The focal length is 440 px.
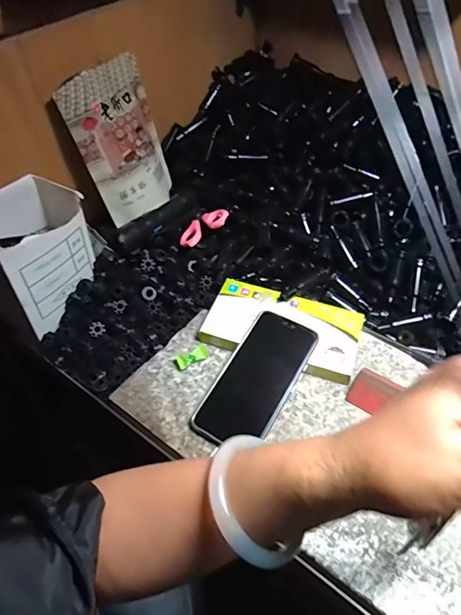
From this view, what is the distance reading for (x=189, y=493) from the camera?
0.826ft

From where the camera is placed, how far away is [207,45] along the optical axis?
2.264 feet

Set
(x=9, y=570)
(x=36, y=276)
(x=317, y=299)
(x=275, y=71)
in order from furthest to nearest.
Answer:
(x=275, y=71)
(x=317, y=299)
(x=36, y=276)
(x=9, y=570)

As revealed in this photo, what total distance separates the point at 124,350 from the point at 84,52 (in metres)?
0.362

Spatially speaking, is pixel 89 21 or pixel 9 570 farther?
pixel 89 21

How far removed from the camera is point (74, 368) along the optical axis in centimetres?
51.0

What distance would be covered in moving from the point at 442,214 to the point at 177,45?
45.7 cm

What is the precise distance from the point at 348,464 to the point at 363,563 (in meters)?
0.229

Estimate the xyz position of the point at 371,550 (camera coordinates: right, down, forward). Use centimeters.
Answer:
(12.1, 20.7, 37.3)

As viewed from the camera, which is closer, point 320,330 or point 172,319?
point 320,330

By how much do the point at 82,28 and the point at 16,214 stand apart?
0.229 meters

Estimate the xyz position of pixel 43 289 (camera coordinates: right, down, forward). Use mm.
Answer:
(-220, -21, 513)

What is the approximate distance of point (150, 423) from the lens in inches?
18.00

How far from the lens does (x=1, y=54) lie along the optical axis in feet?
1.439

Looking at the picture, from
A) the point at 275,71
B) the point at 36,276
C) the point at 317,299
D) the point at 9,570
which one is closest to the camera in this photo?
the point at 9,570

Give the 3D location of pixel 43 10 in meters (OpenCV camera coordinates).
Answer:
(-0.232, -0.369, 0.543)

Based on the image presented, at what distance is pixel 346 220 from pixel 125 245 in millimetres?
301

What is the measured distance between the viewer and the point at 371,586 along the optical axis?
0.356 metres

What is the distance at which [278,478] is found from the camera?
0.217 metres

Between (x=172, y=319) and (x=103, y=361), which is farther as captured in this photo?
(x=172, y=319)

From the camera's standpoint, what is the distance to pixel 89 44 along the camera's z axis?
0.525 metres

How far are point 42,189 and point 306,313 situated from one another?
1.158 feet

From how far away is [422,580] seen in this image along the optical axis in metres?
0.358
